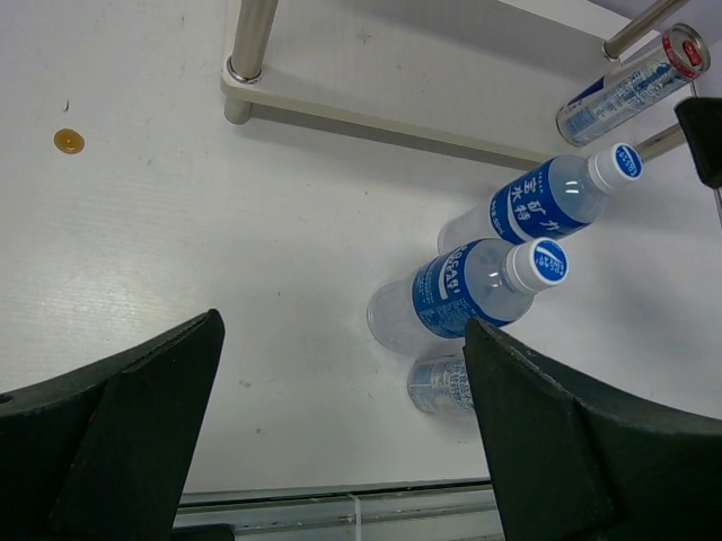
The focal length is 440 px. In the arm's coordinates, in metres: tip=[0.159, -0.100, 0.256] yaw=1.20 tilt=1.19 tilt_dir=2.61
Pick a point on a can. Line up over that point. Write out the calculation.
Can: at (672, 61)
Where the gripper would land: (240, 369)
Offset right in the picture ≈ 0.324 m
Offset up in the picture ≈ 0.268 m
Picture right, in the arm's axes = (cos(yaw), sin(yaw)) = (cos(1.20), sin(1.20)) = (0.362, 0.932)
Picture up, in the arm's axes = (-sin(yaw), cos(yaw)) = (-0.932, 0.362)
Move = offset right × picture right + offset up × picture up = 0.324 × (0.362, 0.932) + 0.268 × (-0.932, 0.362) = (-0.132, 0.399) m
New position = tip + move = (0.159, -0.100) + (-0.132, 0.399) = (0.027, 0.299) m
Distance to move = √((-0.132)² + 0.399²) = 0.420 m
Lined up to begin with (within 0.02 m)? 0.420 ≥ 0.02, so no
